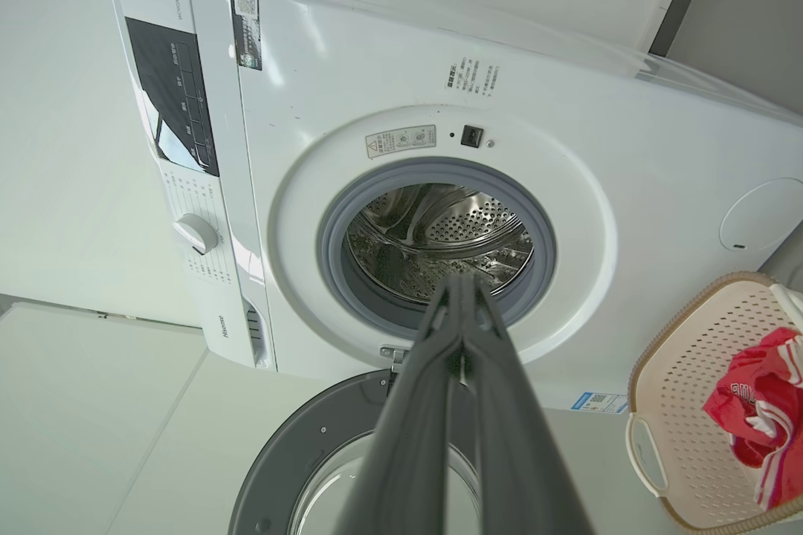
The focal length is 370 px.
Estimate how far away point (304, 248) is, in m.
0.52
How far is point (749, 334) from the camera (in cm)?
51.2
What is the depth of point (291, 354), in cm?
65.1
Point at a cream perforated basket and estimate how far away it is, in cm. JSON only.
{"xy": [745, 305], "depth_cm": 47.4}
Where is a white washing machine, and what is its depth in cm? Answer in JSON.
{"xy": [401, 142], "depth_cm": 42.5}
